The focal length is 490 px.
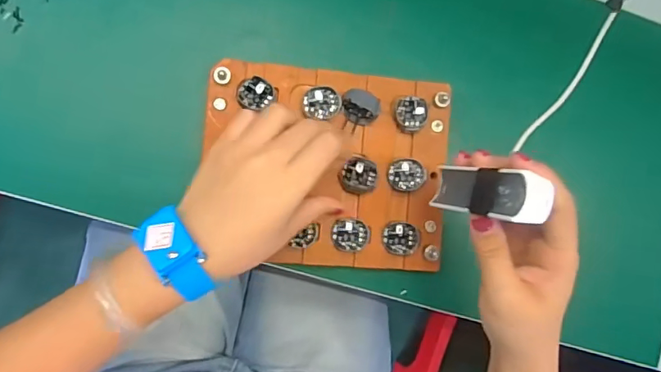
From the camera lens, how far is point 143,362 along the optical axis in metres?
0.474

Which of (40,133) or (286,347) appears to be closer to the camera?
(40,133)

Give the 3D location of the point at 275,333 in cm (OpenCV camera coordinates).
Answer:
(-5.6, 15.1, 50.6)

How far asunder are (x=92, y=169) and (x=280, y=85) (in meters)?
0.170

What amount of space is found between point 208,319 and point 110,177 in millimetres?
180

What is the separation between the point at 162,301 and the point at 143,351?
204 millimetres

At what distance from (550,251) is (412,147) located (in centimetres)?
13.8

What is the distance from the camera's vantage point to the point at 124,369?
0.465 metres

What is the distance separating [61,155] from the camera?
0.381 m

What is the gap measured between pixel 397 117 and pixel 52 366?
281 mm

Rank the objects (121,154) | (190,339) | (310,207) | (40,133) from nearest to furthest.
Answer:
(310,207), (40,133), (121,154), (190,339)

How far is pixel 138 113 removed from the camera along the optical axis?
40.9 centimetres

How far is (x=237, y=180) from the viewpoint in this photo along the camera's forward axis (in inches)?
11.40

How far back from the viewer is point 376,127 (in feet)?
1.253

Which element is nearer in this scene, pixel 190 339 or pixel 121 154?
pixel 121 154

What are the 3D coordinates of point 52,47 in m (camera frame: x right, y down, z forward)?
(-0.209, -0.105, 0.362)

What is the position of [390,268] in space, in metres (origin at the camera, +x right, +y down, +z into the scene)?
(0.047, 0.065, 0.390)

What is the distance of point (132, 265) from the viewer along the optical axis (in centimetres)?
29.1

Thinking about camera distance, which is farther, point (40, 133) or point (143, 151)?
point (143, 151)

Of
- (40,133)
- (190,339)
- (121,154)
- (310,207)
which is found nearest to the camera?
(310,207)

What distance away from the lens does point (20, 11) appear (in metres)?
0.353

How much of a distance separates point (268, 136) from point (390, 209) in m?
0.127

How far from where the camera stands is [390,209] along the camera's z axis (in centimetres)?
38.7
